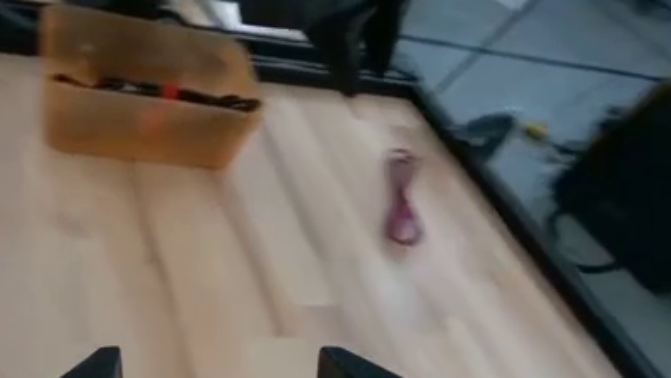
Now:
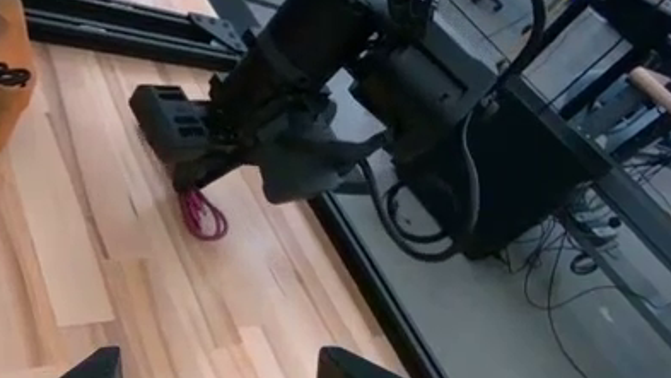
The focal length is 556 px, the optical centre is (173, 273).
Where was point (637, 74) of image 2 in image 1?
out of view
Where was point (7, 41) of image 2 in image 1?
[227, 79]
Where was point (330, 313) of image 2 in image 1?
[529, 312]
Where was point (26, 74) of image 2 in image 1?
[254, 102]
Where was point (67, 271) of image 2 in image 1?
[291, 264]
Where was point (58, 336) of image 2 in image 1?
[293, 314]
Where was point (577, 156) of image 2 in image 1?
out of view
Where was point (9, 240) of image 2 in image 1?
[243, 238]
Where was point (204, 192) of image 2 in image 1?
[396, 202]
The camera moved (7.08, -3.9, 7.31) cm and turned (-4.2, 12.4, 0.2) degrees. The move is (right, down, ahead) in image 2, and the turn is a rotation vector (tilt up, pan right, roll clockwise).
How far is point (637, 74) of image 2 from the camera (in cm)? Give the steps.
In image 1: out of view, so can't triangulate
Depth by eye ≈ 191.8 cm
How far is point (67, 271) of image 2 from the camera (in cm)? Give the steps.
In image 1: (291, 264)
Lens distortion: small
With the camera's turn undone = (291, 264) rotated by (4.2, -12.4, -0.2) degrees = (169, 223)
Shift in x = 169 − 67 = 102 px
Pixels from centre = 169 − 173 = -4 px
Depth = (focal length × move right − pixels from centre × move ahead) / shift = (556 × 7.08 − (-4) × 7.31) / 102 = (3936.48 − (-29.24)) / 102 = 3965.72 / 102 = 38.9 cm
